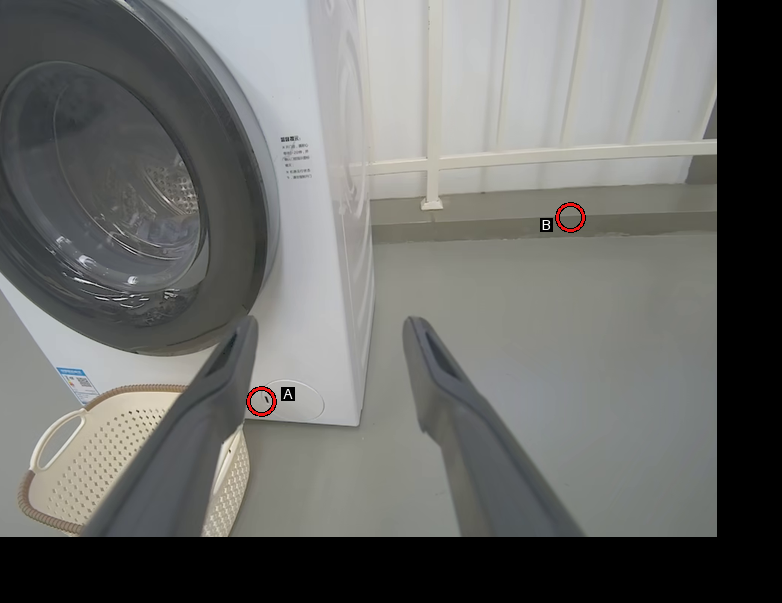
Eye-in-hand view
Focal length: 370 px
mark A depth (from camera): 57 cm.
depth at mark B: 110 cm.
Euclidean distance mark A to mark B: 99 cm.
